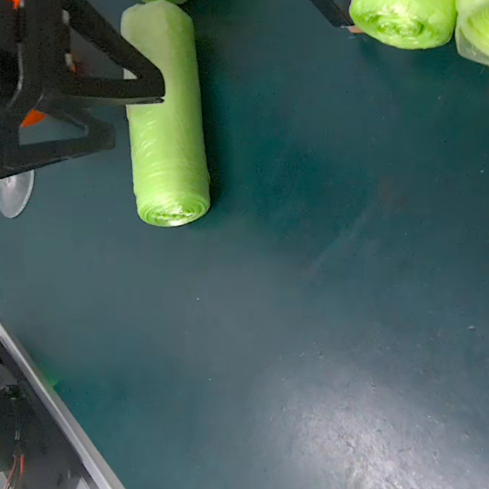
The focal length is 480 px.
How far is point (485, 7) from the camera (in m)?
0.19
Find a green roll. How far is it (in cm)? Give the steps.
Position in the image: (159, 30)
Edge pixels: (128, 116), (200, 110)
Apparent size = √((200 - 128)² + (116 - 110)²) = 72 px
Actual size ≈ 5.0 cm
Depth = focal length × actual size / apparent size = 480 × 5.0 / 72 = 33.3 cm
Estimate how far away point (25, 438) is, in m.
0.40
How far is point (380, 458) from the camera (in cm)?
24.6
